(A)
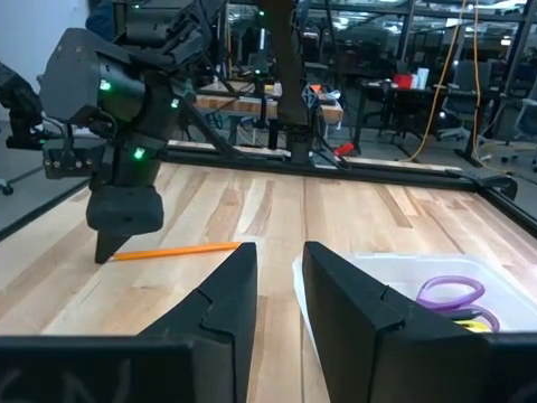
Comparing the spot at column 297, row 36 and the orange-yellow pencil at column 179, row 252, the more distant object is the spot at column 297, row 36.
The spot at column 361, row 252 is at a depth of 48 cm.
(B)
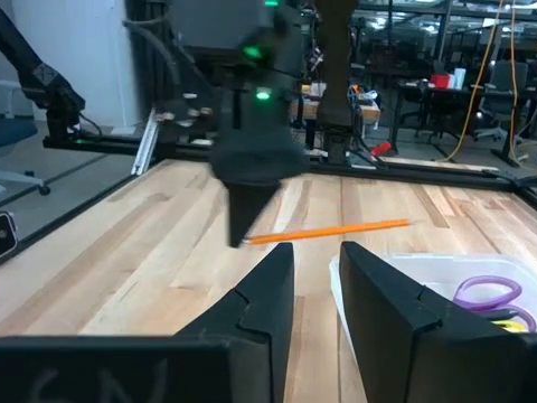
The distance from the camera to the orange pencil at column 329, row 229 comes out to 52 cm.
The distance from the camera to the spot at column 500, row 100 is 348 cm.
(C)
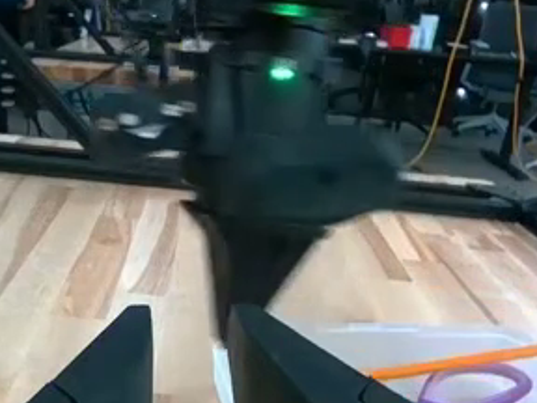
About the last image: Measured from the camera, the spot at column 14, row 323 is 41 cm away.
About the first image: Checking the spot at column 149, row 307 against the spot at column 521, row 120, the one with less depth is the spot at column 149, row 307.
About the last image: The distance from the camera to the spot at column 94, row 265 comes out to 52 cm.
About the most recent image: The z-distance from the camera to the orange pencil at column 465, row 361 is 44 cm.
